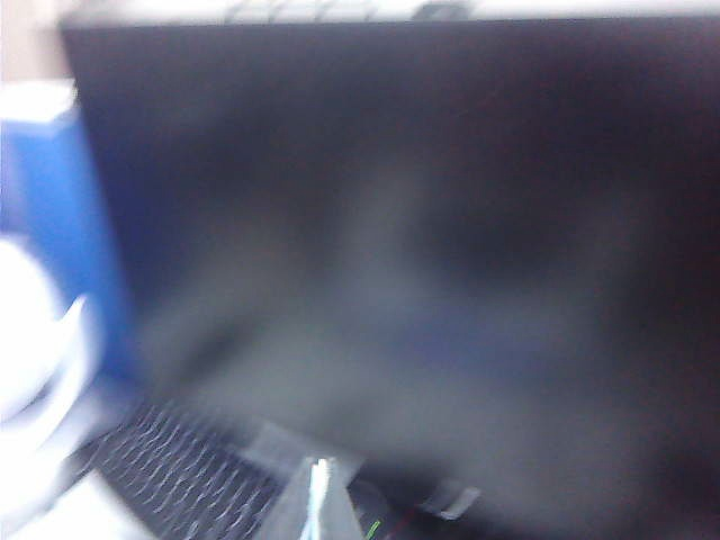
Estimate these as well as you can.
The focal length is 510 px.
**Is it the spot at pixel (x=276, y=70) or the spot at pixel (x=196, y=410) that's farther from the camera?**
spot at pixel (x=196, y=410)

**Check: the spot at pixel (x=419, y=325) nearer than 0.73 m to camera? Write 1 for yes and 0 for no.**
1

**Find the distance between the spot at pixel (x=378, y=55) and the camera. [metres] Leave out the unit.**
0.283

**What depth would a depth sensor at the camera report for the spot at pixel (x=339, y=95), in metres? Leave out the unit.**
0.302

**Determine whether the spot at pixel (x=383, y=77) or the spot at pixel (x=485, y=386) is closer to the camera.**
spot at pixel (x=383, y=77)

